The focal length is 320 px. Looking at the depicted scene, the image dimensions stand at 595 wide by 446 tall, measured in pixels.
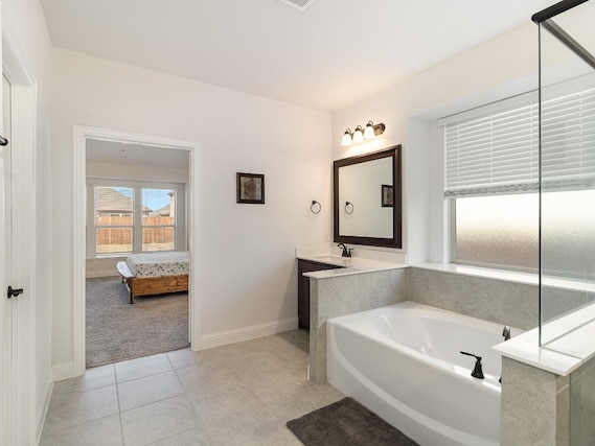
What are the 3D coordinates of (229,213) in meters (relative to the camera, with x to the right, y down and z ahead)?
(-0.70, -0.10, 3.29)

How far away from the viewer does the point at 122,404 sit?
2.19 metres

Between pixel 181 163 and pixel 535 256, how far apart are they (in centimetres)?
657

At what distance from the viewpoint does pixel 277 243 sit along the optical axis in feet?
11.9

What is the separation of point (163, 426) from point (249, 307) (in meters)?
1.54

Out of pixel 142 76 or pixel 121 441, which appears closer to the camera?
pixel 121 441

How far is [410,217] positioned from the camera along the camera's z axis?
3.09 metres

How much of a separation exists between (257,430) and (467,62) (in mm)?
3070

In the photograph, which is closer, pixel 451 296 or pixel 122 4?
pixel 122 4

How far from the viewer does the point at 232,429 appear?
193 centimetres

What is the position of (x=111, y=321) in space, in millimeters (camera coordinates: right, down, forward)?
(-2318, 1224, 3969)

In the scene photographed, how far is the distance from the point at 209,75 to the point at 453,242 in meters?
2.81

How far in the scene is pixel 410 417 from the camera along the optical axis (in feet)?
6.08

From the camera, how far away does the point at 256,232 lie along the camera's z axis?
3465 millimetres

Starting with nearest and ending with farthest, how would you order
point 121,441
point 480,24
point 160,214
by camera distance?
point 121,441 < point 480,24 < point 160,214

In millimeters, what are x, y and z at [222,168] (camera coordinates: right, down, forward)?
(-765, -552, 3246)

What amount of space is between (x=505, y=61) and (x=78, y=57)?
3294 mm

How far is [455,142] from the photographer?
9.89 ft

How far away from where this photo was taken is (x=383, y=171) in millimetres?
3334

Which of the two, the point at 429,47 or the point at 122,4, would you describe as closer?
the point at 122,4

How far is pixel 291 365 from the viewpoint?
2.80 m

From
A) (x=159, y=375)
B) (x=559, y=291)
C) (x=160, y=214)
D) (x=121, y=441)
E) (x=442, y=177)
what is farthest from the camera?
(x=160, y=214)

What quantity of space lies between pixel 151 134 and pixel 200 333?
6.34 feet
